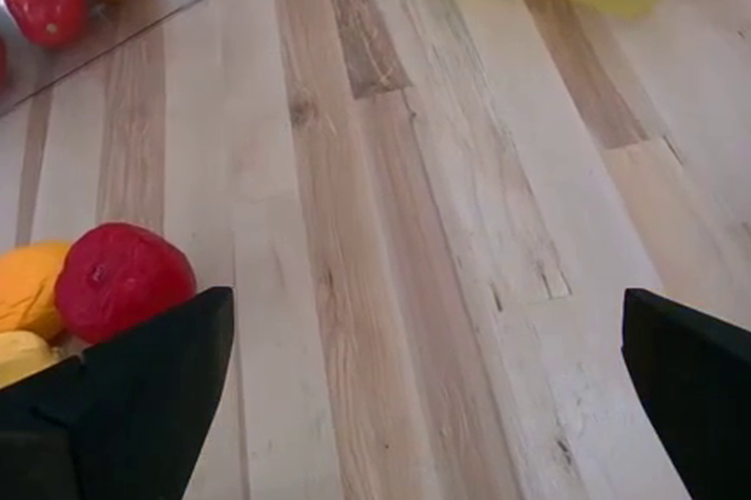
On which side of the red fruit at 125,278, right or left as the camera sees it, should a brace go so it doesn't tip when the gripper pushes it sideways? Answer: Left
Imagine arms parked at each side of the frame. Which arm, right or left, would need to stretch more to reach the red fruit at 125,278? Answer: Right
